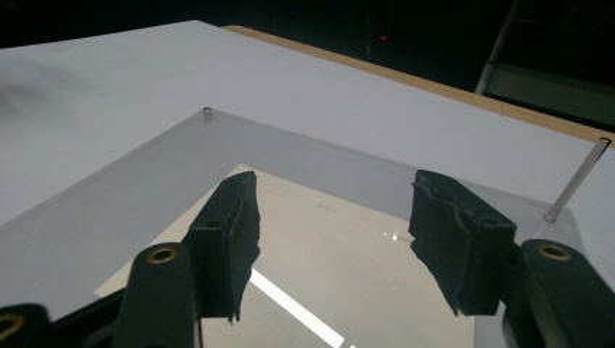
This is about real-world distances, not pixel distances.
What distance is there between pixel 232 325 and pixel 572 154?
349 millimetres

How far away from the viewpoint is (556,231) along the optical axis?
22.1 centimetres

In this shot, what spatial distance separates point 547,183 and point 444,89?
252 millimetres

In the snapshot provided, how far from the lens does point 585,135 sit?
1.254 ft

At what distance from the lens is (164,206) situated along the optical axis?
0.710 feet

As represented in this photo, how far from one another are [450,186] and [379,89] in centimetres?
34.7

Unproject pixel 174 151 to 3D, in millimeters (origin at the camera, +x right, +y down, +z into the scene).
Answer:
(-113, -20, 270)

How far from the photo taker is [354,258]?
0.627 ft

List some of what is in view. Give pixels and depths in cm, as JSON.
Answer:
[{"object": "pin", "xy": [578, 180], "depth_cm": 20.1}, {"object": "corner stud", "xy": [206, 113], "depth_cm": 32.0}, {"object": "card", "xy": [334, 239], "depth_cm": 20.2}]

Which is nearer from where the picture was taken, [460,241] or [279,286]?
[460,241]

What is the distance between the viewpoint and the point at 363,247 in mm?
198

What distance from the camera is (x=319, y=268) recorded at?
18.4 centimetres

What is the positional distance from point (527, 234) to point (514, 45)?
1.727 m

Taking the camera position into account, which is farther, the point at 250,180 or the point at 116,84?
the point at 116,84

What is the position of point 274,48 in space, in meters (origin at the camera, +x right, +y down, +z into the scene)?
(-0.052, -0.211, 0.523)

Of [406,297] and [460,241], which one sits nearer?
[460,241]

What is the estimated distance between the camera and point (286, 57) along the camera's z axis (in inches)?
19.32

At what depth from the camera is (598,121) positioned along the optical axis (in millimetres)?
1374
